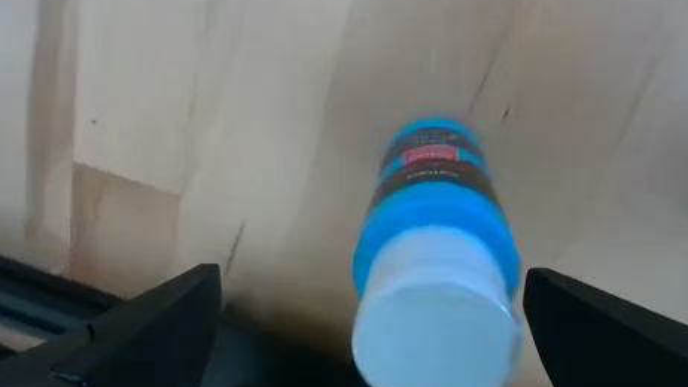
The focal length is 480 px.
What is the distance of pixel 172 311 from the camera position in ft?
0.263

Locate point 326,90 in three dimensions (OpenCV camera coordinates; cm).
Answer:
(-0.6, -3.5, 16.4)

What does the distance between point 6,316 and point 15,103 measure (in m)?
0.092

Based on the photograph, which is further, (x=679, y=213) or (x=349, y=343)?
(x=349, y=343)

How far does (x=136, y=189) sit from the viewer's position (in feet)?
0.622

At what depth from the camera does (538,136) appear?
159mm

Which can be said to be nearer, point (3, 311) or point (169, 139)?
point (169, 139)

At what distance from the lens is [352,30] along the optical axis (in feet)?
0.513

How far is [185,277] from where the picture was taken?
95 mm

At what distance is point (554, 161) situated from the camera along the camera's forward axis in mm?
162

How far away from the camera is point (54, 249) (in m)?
0.207

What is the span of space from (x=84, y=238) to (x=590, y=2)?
207 mm

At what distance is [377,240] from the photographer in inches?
3.87

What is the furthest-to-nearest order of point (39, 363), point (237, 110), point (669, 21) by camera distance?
point (237, 110), point (669, 21), point (39, 363)

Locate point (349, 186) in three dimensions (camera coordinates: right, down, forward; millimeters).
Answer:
(2, -2, 175)

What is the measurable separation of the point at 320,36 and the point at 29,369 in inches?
5.05

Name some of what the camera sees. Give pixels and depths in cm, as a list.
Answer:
- blue paint bottle (431, 206): 9.5 cm

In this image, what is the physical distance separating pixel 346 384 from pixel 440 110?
0.351 feet
